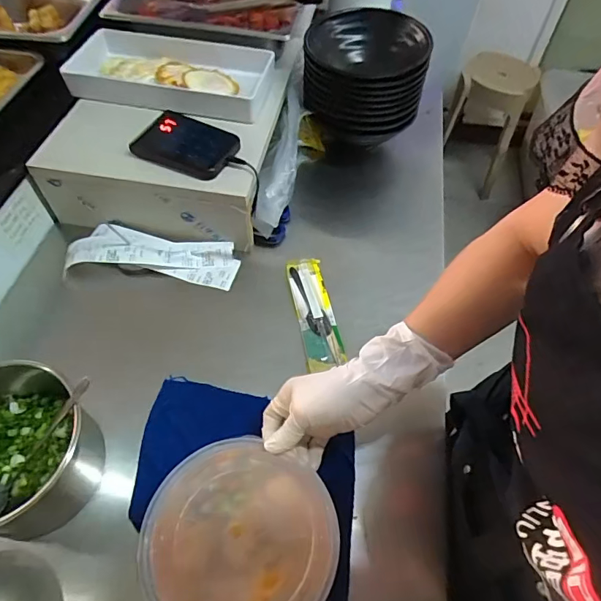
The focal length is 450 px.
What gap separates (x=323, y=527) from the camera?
39.1 cm

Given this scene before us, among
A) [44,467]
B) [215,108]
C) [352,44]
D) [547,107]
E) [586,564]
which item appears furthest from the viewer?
[547,107]

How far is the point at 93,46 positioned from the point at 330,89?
394 mm

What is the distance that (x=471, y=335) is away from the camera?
1.370 ft

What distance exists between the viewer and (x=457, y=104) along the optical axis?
171.5 centimetres

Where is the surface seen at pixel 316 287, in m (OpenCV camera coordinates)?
(0.022, -0.018, 0.620)

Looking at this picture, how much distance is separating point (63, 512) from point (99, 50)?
2.187ft

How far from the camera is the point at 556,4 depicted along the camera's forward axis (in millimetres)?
1550

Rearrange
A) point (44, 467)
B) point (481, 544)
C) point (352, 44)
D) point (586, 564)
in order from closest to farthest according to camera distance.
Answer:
1. point (586, 564)
2. point (481, 544)
3. point (44, 467)
4. point (352, 44)

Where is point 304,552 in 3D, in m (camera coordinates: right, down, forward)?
(0.003, 0.213, 0.376)

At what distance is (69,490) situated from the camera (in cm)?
47.6

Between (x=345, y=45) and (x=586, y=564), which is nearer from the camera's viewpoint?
(x=586, y=564)

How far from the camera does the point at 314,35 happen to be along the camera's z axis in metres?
0.715

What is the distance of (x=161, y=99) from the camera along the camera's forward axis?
2.090 ft

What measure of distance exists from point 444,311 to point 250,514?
0.253 m

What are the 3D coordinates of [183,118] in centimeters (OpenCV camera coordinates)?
(-16.5, -25.7, 63.0)

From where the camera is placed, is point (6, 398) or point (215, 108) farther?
point (215, 108)

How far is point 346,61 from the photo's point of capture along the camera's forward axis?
2.482 ft

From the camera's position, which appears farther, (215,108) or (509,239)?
(215,108)

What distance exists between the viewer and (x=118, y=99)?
65.3cm

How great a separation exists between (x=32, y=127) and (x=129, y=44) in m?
0.204

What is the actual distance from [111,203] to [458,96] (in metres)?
1.531

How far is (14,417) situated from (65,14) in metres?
0.736
